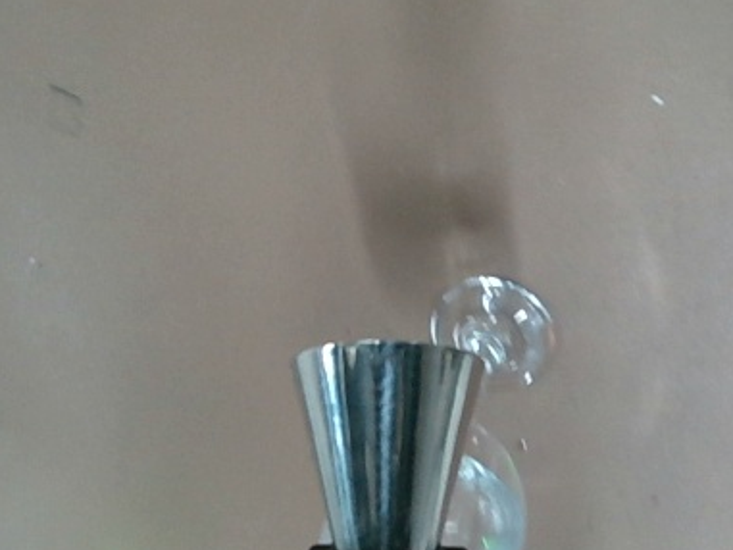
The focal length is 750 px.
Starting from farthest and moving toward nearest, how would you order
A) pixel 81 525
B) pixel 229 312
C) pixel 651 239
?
pixel 81 525, pixel 229 312, pixel 651 239

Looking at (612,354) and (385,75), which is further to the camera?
(612,354)

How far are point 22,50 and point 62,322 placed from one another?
17.4 centimetres

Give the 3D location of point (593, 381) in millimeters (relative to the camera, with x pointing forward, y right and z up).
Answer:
(401, 126, -59)

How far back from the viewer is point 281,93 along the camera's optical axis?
0.385 m

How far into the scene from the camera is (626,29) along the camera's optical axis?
319 mm

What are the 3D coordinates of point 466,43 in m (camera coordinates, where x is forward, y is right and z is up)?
(0.345, 0.046, 0.105)

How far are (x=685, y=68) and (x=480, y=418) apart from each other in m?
0.223

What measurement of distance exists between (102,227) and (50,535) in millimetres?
318

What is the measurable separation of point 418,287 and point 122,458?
284mm

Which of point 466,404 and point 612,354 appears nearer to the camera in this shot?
point 466,404

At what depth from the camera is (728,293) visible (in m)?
0.354

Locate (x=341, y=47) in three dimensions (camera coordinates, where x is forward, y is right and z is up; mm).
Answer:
(365, -11, 107)

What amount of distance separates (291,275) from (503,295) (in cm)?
12.2

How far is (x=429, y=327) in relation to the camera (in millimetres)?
419

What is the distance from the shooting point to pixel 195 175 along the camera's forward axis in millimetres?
423

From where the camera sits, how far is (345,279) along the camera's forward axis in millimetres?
423

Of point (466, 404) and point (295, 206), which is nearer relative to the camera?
point (466, 404)

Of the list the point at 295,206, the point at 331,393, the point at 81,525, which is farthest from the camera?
the point at 81,525

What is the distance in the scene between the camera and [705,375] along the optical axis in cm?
37.7

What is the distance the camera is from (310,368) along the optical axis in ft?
0.476

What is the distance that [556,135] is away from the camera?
0.349 m

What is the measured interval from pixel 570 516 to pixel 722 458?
0.102 meters
